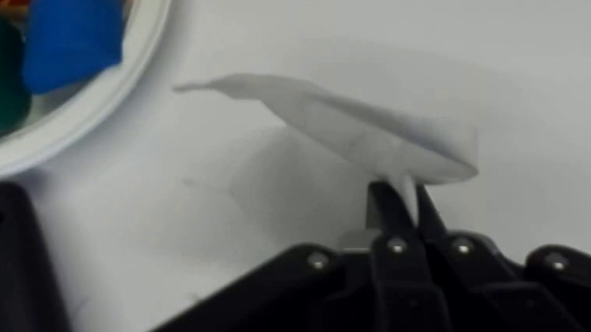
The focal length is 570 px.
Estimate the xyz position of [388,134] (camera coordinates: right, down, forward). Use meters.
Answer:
(0.027, -0.009, 0.168)

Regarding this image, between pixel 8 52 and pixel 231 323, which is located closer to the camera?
pixel 231 323

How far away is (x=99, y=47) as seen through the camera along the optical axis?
0.191m

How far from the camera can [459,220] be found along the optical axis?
19.2cm

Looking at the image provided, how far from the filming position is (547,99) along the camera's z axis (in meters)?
0.200

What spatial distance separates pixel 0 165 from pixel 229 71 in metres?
0.086

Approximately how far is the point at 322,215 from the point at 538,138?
0.079 metres

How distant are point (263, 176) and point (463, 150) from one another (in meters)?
0.070

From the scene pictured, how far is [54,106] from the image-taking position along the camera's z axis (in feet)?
0.694

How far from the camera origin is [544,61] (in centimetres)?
20.3

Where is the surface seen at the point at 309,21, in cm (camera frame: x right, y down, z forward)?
(0.5, -5.5, 21.5)

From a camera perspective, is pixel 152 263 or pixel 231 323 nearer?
pixel 231 323

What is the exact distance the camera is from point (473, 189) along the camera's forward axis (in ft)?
0.636

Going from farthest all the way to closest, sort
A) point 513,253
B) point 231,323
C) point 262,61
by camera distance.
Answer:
point 262,61 → point 513,253 → point 231,323

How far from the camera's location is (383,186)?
0.539 feet

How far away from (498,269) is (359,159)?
6.2cm

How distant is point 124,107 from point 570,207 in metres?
0.160

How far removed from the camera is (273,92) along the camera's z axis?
17.6 centimetres

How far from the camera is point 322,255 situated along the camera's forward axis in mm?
121

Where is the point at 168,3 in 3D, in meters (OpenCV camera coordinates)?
(-0.046, -0.058, 0.204)

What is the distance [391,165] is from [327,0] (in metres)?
0.081

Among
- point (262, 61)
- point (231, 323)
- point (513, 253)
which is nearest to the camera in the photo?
point (231, 323)

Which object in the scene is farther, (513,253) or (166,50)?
(166,50)
